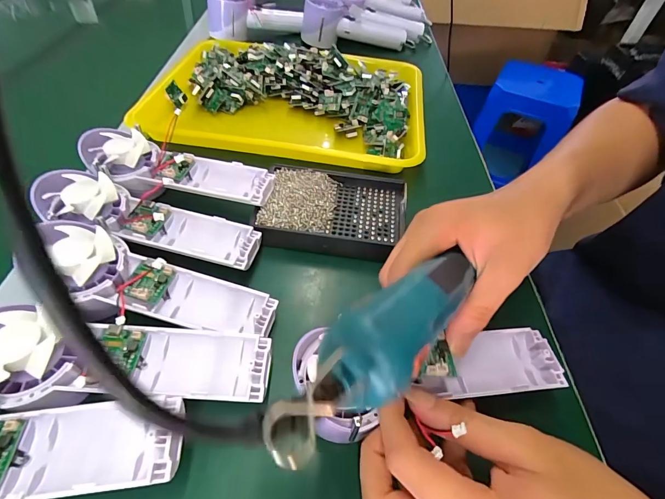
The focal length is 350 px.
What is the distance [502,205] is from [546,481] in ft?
0.519

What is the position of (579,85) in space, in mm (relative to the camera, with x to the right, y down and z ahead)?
(797, -530, 1134)

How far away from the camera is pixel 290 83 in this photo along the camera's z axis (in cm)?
46.2

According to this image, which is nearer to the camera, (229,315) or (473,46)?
(229,315)

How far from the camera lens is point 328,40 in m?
0.575

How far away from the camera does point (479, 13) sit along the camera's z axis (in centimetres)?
108.1

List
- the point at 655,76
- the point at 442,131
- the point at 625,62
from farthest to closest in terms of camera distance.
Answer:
the point at 625,62 → the point at 442,131 → the point at 655,76

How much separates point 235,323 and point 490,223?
0.191m

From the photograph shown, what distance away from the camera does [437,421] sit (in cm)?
18.8

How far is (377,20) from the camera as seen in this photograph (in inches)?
23.49

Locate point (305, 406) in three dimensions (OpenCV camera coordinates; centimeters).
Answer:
(-0.8, 4.3, 9.7)

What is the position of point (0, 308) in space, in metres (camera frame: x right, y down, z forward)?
(-0.204, 0.036, 0.216)

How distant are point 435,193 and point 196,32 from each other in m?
0.602

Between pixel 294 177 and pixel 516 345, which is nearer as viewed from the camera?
pixel 516 345

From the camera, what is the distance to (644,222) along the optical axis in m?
0.302

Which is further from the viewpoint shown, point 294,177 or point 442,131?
point 442,131

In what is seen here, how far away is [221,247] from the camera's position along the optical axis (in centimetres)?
29.8

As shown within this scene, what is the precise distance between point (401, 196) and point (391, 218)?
35mm

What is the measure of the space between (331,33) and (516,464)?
609mm

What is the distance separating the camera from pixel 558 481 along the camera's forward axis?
0.157 meters

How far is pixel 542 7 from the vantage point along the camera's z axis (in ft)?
3.807

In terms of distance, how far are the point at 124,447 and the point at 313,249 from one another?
18.9 centimetres

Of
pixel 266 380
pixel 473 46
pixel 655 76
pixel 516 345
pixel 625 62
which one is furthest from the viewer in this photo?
pixel 473 46
